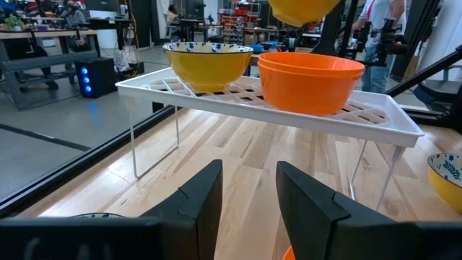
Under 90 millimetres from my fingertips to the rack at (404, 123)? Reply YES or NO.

NO

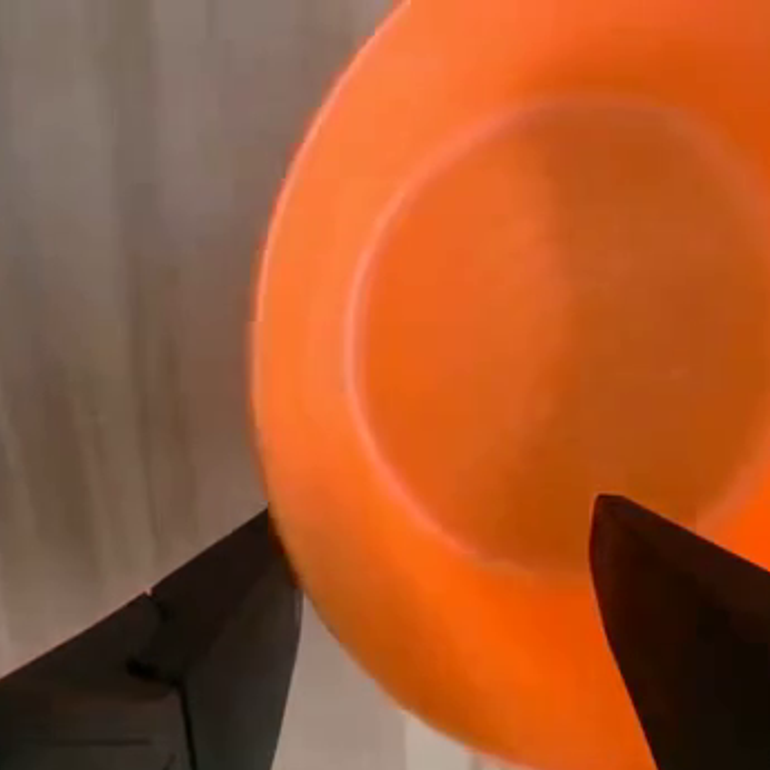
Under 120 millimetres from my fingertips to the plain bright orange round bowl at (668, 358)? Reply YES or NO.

YES

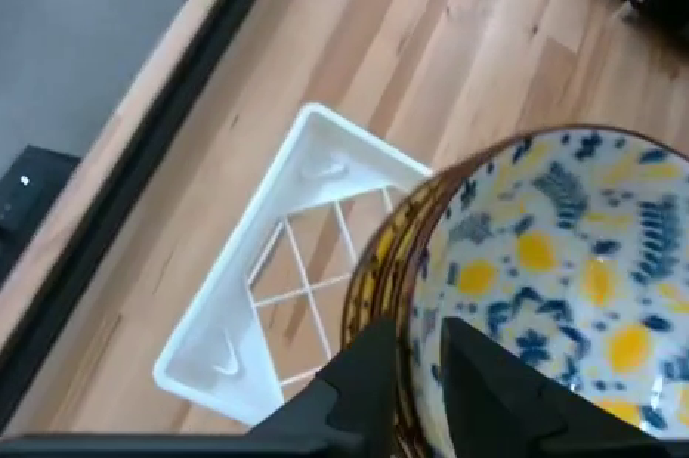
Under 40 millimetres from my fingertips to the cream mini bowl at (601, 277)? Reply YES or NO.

NO

